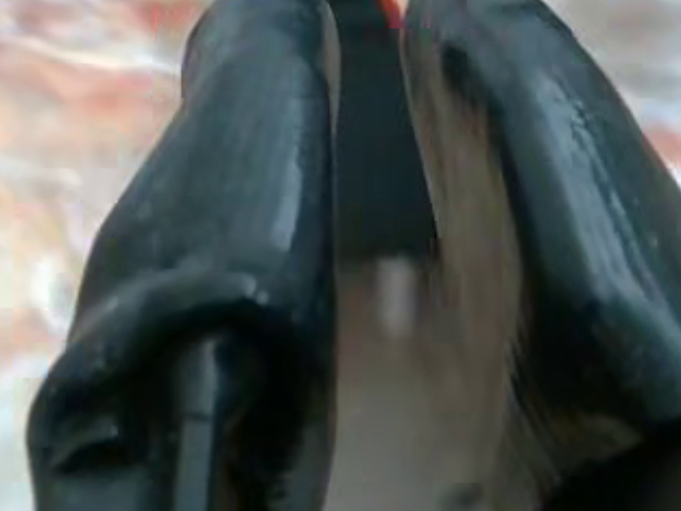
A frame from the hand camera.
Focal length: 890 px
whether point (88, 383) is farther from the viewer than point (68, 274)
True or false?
false
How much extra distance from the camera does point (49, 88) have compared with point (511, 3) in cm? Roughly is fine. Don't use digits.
thirty-seven centimetres
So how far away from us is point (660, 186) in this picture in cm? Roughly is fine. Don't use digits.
seven centimetres
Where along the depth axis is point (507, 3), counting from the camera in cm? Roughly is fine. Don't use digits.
eight centimetres
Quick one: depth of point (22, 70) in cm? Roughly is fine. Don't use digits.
forty-eight centimetres
